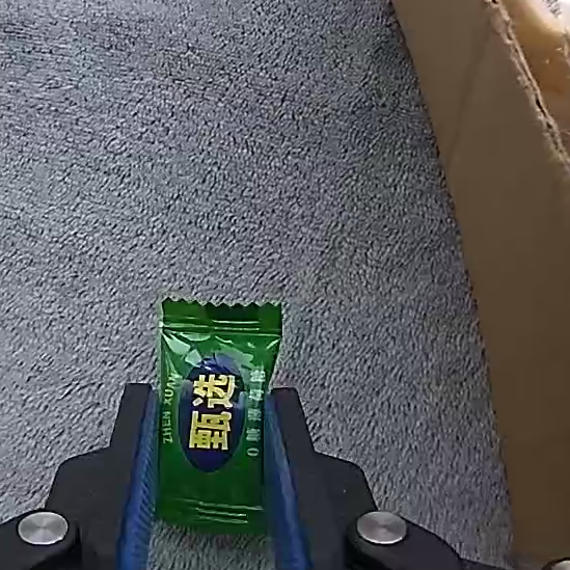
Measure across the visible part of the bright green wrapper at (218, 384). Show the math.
Real size ≈ 4.6 cm
Edge pixels: (212, 530), (222, 305)
Size in the image = √((222 - 212)² + (530 - 305)²) = 225 px
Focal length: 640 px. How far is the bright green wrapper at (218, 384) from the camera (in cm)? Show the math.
Distance from the camera = focal length × real size / size in the image = 640 × 4.6 / 225 = 13.1 cm
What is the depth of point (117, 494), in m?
0.088
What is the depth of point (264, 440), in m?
0.118
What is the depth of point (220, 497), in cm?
11.9
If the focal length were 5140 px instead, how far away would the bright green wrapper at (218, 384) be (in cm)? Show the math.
Distance from the camera = focal length × real size / size in the image = 5140 × 4.6 / 225 = 105.1 cm
